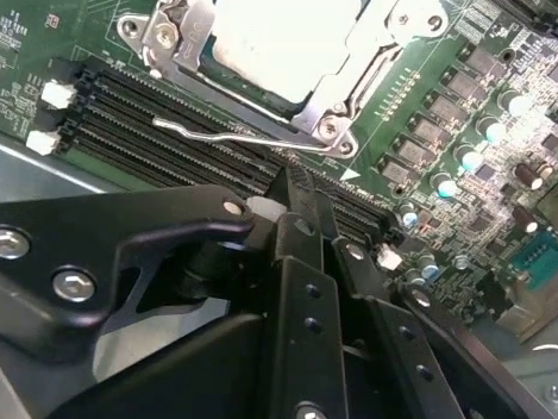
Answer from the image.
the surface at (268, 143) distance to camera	19 cm
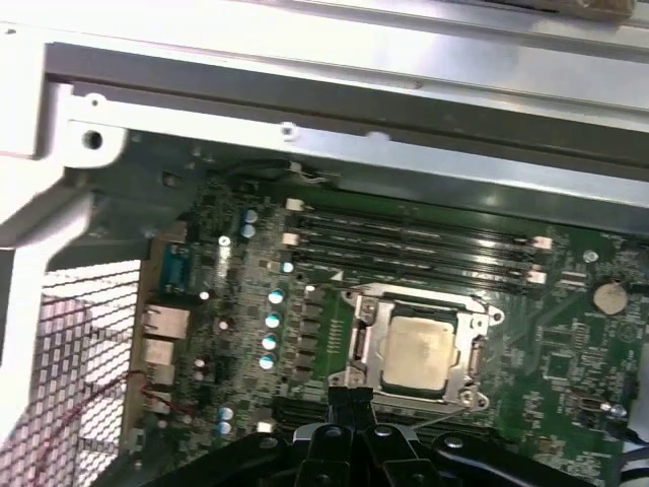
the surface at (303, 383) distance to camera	26 cm
